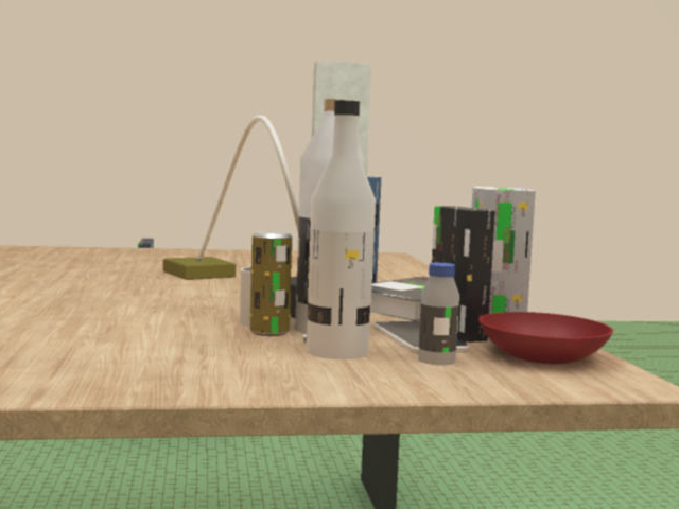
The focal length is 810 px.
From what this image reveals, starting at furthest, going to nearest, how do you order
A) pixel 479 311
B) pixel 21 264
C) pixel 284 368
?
pixel 21 264
pixel 479 311
pixel 284 368

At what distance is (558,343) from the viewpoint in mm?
919

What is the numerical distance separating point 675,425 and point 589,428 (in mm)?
94

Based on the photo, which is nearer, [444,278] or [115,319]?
[444,278]

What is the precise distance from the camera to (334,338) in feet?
3.089

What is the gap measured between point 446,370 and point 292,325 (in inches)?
11.28

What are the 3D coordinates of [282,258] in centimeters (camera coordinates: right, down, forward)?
(-7.3, 0.5, 104.0)

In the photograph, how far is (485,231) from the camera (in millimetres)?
1050

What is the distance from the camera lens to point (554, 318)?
1063 millimetres

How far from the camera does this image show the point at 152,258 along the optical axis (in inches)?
70.14

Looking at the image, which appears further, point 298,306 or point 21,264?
point 21,264

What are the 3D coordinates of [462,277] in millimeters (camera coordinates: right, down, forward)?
(160, 30, 1058)

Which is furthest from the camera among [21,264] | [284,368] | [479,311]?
[21,264]

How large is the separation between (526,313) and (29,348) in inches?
24.62

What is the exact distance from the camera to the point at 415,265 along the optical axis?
71.89 inches

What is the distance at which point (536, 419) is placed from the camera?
80.5cm

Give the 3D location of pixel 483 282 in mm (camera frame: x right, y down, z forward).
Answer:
(188, 37, 1058)

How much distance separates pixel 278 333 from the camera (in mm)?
1050

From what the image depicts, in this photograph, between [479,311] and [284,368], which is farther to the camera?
[479,311]

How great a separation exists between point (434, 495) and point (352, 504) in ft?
0.984

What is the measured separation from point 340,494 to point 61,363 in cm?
204.1

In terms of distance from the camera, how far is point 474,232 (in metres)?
1.043

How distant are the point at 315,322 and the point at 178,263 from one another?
63.2cm
